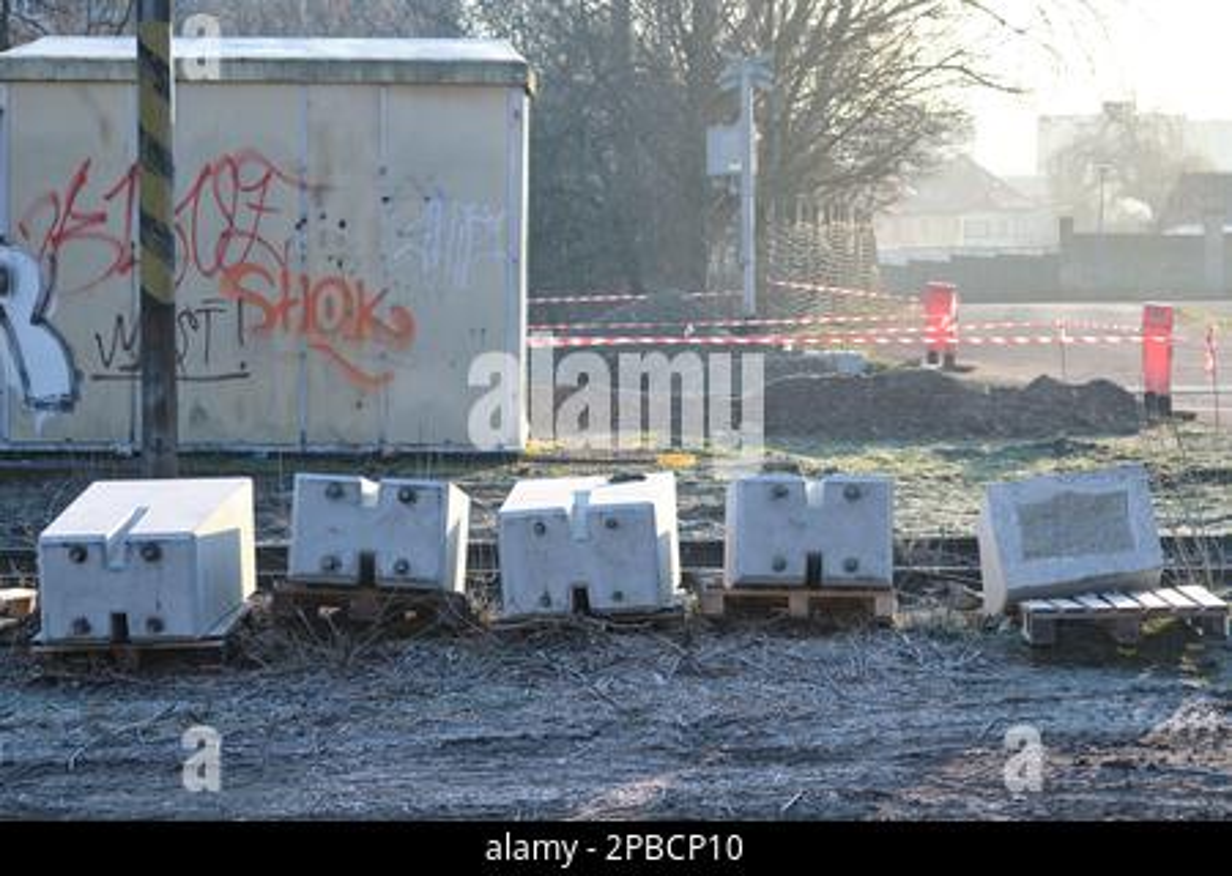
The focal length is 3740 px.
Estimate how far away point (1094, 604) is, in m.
16.103
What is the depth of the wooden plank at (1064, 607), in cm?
1605.8
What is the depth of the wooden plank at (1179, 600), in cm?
1605.8
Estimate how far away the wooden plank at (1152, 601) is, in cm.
1608.8
